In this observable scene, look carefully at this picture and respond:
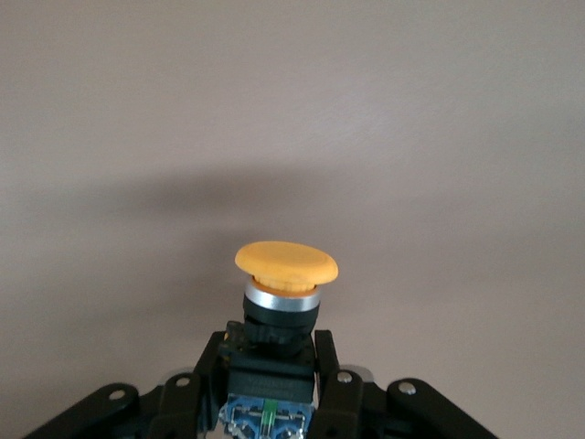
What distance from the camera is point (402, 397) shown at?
0.341 ft

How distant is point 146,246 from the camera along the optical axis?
0.251 meters

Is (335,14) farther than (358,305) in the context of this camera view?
No

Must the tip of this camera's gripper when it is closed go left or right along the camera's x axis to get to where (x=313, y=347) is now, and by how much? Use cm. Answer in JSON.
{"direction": "right", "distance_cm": 1.9}

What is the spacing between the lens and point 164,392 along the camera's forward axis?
110 millimetres

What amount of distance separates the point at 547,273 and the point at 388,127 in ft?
0.545

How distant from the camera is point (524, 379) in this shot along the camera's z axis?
28.1 cm

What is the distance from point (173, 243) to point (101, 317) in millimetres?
79

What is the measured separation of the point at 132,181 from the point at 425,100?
0.209 m

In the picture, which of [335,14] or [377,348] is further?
[377,348]

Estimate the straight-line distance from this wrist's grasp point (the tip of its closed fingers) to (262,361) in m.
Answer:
0.033

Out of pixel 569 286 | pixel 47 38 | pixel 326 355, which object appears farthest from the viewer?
pixel 569 286

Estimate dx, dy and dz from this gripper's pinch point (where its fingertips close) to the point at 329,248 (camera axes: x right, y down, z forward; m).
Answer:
(0.036, -0.040, 0.092)

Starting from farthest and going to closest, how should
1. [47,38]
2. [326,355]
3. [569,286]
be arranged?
[569,286]
[47,38]
[326,355]

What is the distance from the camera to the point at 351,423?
88 millimetres

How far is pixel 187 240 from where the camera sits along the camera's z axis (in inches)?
9.90

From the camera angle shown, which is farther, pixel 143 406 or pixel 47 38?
pixel 47 38

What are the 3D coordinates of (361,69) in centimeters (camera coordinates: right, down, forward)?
(4.5, -10.2, 23.6)

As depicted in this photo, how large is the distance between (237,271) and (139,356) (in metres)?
0.100

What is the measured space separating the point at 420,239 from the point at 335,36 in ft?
0.500

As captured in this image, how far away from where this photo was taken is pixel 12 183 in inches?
9.45

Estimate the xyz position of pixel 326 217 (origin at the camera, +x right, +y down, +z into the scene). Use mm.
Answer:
(23, -3, 252)

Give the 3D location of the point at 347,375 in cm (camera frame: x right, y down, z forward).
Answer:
(1.8, 5.1, 11.7)

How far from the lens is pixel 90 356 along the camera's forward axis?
263 mm

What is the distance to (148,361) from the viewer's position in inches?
10.47

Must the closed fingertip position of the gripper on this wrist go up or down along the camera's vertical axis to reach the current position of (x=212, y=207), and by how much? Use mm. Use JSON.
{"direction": "up", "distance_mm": 69}

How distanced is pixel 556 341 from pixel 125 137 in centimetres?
35.7
